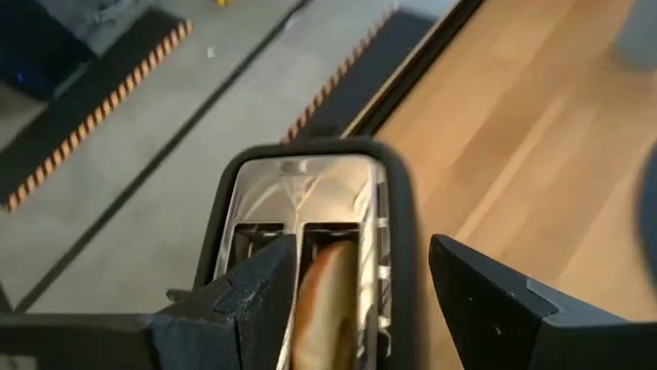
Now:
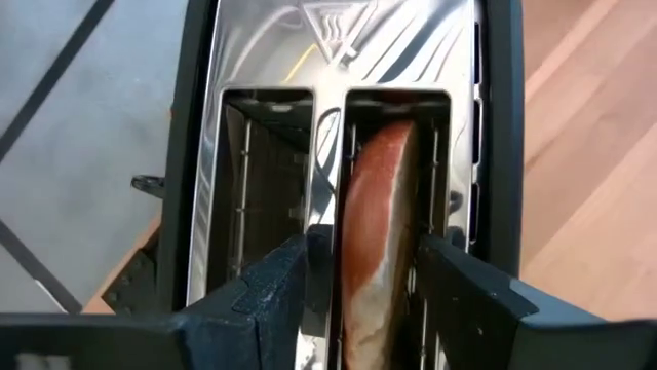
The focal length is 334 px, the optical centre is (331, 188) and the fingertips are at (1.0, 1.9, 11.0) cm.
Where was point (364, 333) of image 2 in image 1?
[309, 369]
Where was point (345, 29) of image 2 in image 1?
[304, 189]
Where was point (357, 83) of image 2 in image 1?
[310, 219]
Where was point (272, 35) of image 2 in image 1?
[265, 194]
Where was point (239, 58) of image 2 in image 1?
[246, 206]
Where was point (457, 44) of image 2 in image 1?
[366, 195]
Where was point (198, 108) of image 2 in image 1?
[219, 234]
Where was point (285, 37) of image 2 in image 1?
[272, 195]
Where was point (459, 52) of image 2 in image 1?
[366, 199]
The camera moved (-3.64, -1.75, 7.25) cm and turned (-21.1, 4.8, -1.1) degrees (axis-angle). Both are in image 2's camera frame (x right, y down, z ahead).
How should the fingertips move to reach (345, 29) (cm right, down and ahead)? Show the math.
Match in image 1: (304, 189)
Lens distortion: small
Without the rotation = (304, 189) rotated by (21.1, -4.8, 1.1) degrees = (274, 59)
Parallax in x = 274 - 345 = -71 px
Pixels from centre = 274 - 331 = -57 px
Depth = (focal length * move right - pixels from centre * move ahead) / parallax = (334 * (-3.64) - (-57) * 7.25) / (-71) = (-1215.76 - (-413.25)) / (-71) = -802.51 / (-71) = 11.3 cm
Right of the camera = (x - centre x) * depth / focal length = (345 - 331) * 11.3 / 334 = 0.5 cm
Down from the camera = (y - centre y) * depth / focal length = (29 - 188) * 11.3 / 334 = -5.4 cm
From the fingertips = (right, down, depth) - fingertips = (0.5, -5.4, 11.3) - (1.0, 1.9, 11.0) = (-0.5, -7.3, 0.3) cm
Between the fingers? no
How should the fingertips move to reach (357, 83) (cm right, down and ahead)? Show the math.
Match in image 1: (310, 219)
Lens distortion: small
Without the rotation = (310, 219) rotated by (21.1, -4.8, 1.1) degrees = (281, 92)
Parallax in x = 281 - 357 = -76 px
Pixels from centre = 281 - 331 = -50 px
Depth = (focal length * move right - pixels from centre * move ahead) / parallax = (334 * (-3.64) - (-50) * 7.25) / (-76) = (-1215.76 - (-362.5)) / (-76) = -853.26 / (-76) = 11.2 cm
Right of the camera = (x - centre x) * depth / focal length = (357 - 331) * 11.2 / 334 = 0.9 cm
Down from the camera = (y - centre y) * depth / focal length = (83 - 188) * 11.2 / 334 = -3.5 cm
From the fingertips = (right, down, depth) - fingertips = (0.9, -3.5, 11.2) - (1.0, 1.9, 11.0) = (-0.1, -5.4, 0.2) cm
Between the fingers? no
